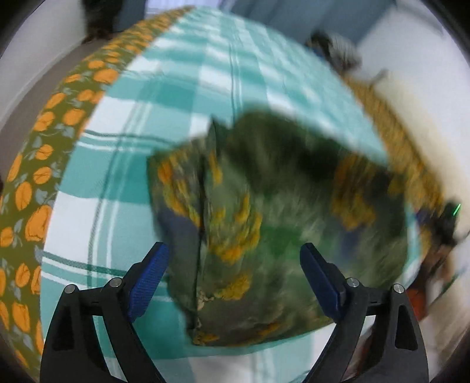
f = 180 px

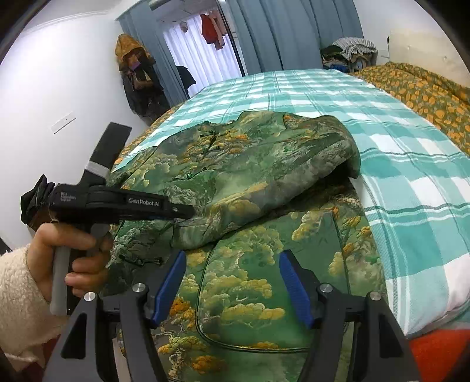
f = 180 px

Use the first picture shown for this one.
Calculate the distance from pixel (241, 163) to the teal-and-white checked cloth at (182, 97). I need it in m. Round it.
0.18m
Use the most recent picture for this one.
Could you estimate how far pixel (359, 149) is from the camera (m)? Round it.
0.30m
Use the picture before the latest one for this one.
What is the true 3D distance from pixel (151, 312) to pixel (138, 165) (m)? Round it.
0.17m
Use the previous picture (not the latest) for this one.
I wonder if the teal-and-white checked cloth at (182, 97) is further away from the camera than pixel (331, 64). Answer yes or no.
no
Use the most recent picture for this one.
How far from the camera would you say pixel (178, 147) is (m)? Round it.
0.48m
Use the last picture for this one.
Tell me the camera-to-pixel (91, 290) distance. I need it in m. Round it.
0.12m
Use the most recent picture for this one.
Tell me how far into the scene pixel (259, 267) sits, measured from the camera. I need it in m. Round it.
0.16m
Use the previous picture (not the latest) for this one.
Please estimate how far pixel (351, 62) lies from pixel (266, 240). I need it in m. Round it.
2.72m
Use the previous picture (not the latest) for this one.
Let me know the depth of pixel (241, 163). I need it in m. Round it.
0.21m
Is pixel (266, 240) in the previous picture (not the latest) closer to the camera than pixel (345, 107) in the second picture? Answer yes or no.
yes
